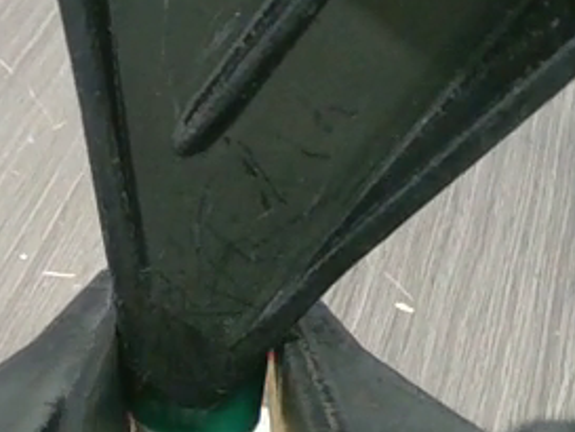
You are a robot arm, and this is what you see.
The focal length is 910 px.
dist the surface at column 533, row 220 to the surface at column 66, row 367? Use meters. 0.37 m
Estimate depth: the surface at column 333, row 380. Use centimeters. 10 cm
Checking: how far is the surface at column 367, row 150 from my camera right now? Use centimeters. 10 cm
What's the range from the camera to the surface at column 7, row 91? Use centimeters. 55 cm
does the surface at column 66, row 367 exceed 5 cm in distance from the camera yes
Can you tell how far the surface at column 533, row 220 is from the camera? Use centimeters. 44 cm
